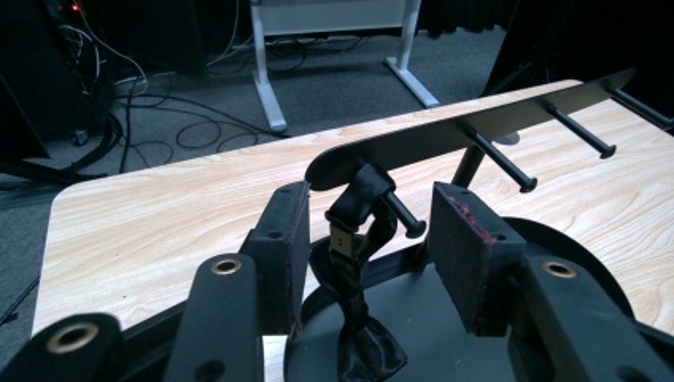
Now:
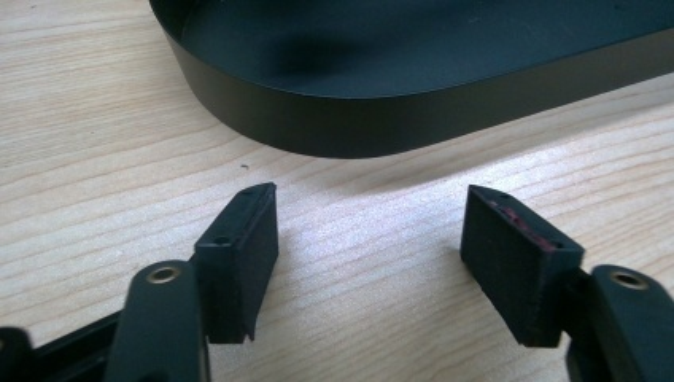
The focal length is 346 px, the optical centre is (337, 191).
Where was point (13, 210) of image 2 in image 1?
out of view
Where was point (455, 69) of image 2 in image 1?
out of view
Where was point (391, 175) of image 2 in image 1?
out of view
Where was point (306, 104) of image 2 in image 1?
out of view
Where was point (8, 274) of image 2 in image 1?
out of view
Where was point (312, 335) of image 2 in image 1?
out of view
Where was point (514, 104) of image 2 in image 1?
out of view
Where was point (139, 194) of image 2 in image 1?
out of view
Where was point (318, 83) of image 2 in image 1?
out of view
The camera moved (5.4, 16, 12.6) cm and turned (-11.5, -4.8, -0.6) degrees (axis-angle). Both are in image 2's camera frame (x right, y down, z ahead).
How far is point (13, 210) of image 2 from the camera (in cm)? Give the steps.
In image 1: out of view, so can't triangulate
Depth: about 11.3 cm
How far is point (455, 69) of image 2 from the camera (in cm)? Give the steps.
In image 1: out of view, so can't triangulate
Depth: about 14.5 cm
